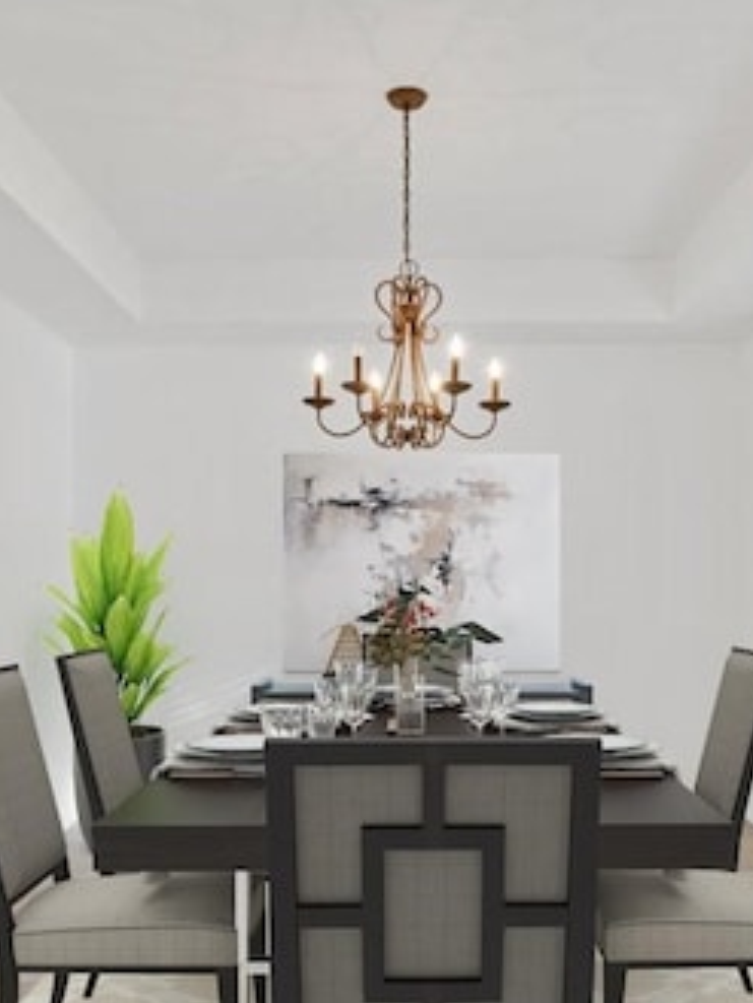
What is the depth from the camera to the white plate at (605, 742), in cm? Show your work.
Opposite edges: (545, 737), (641, 739)
Real size parallel to the image plane ≈ 23.1 cm
Size in pixels = √((641 - 545)² + (739 - 737)²) = 96 px
Focal length ≈ 1220 px
Distance = focal length × real size / size in pixels = 1220 × 23.1 / 96 = 293.6 cm
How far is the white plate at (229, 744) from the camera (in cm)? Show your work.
Opposite edges: (186, 745), (264, 746)
Real size parallel to the image plane ≈ 19.4 cm
Size in pixels = √((264 - 186)² + (746 - 745)²) = 78 px
Distance = focal length × real size / size in pixels = 1220 × 19.4 / 78 = 303.4 cm
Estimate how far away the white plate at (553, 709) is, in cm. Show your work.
Opposite edges: (508, 712), (597, 712)
Real size parallel to the image plane ≈ 25.9 cm
Size in pixels = 597 - 508 = 89 px
Distance = focal length × real size / size in pixels = 1220 × 25.9 / 89 = 355.0 cm
